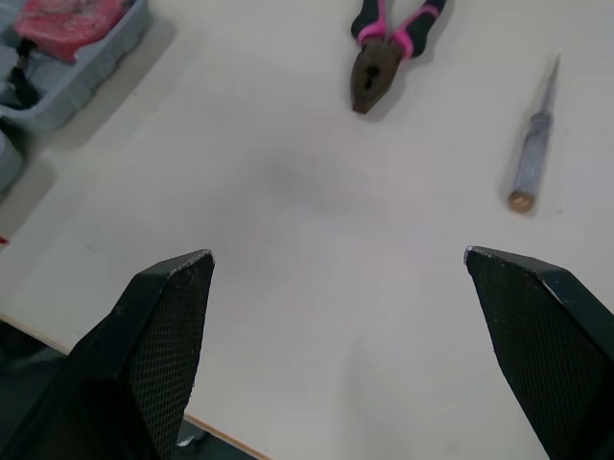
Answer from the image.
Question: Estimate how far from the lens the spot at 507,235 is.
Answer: About 20.4 cm from the camera.

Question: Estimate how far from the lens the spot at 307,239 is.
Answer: About 20.0 cm from the camera.

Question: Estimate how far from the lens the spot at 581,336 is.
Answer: About 6.1 cm from the camera.

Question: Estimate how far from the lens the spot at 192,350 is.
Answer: About 8.3 cm from the camera.

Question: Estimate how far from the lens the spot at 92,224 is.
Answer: About 19.8 cm from the camera.

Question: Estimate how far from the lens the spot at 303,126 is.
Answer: About 22.9 cm from the camera.

